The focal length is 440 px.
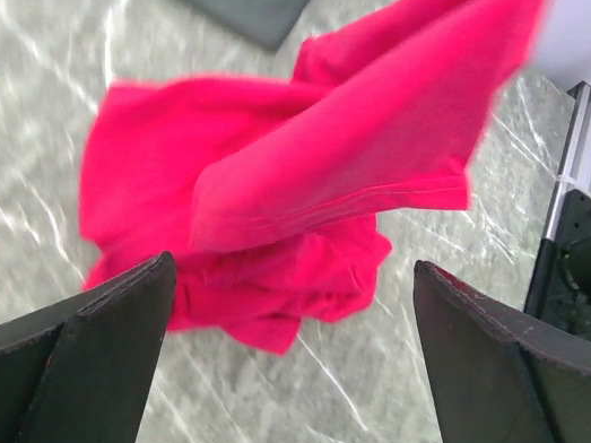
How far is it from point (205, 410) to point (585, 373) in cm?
29.8

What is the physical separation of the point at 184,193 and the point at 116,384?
0.651 feet

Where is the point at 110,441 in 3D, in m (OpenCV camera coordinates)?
(-0.044, 0.052, 0.106)

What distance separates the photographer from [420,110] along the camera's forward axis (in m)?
0.148

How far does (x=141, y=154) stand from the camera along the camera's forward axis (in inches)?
12.12

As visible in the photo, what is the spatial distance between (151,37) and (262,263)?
249 mm

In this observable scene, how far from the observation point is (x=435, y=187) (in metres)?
0.188

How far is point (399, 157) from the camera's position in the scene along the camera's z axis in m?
0.170

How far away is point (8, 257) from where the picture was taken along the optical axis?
12.25 inches

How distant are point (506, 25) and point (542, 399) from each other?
10.4 cm

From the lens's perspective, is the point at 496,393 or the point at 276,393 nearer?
the point at 496,393

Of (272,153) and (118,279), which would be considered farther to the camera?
(272,153)

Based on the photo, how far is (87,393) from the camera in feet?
0.313

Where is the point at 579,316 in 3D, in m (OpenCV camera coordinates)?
(0.283, 0.095, 0.429)

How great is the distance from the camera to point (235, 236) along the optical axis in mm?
212

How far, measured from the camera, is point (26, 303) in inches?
12.00

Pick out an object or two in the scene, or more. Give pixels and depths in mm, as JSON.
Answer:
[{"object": "t-shirt", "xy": [323, 180], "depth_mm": 174}]

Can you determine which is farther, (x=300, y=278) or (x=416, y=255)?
(x=416, y=255)
